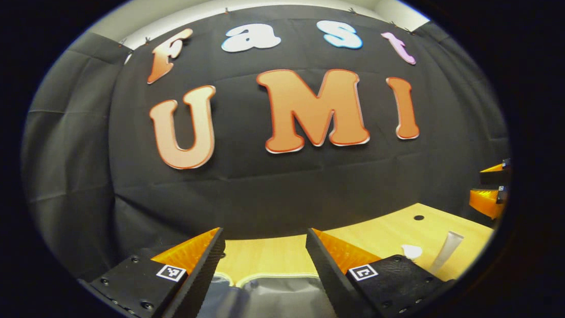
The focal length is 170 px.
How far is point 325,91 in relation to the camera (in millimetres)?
548

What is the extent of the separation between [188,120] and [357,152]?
662 millimetres

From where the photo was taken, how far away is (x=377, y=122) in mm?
571

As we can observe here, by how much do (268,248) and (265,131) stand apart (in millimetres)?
494

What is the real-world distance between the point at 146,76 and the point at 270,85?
61.7 cm

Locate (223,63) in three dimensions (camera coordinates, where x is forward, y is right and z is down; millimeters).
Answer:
(503, -215, -426)

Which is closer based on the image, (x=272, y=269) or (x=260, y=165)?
(x=272, y=269)

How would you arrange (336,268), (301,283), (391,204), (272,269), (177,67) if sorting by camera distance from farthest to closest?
(391,204) → (177,67) → (272,269) → (301,283) → (336,268)

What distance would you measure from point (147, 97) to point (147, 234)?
0.749 metres

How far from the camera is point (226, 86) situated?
519mm

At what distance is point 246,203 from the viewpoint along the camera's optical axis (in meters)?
0.588

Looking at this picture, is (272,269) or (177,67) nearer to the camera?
(272,269)

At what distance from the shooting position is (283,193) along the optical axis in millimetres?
595

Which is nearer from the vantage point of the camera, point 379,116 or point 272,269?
point 272,269

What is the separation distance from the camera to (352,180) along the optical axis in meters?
0.618

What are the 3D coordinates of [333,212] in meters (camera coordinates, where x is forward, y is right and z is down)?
(0.630, 0.218, 0.251)

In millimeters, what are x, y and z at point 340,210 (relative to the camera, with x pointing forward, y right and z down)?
(631, 248, 243)

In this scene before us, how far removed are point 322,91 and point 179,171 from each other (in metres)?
0.645

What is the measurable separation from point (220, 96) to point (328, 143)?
1.437 ft

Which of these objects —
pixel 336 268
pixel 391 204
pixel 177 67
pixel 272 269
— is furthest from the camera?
pixel 391 204

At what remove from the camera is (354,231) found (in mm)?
556

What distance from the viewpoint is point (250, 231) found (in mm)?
610

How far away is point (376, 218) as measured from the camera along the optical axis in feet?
1.985
